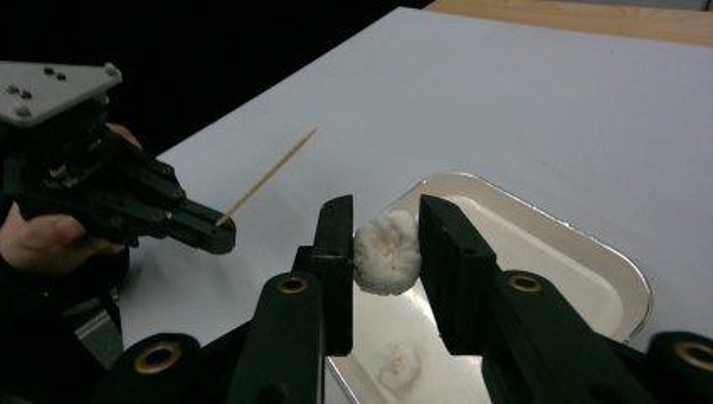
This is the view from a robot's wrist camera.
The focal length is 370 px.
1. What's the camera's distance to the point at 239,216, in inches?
13.4 inches.
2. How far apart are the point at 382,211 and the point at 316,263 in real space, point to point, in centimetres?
21.4 centimetres.
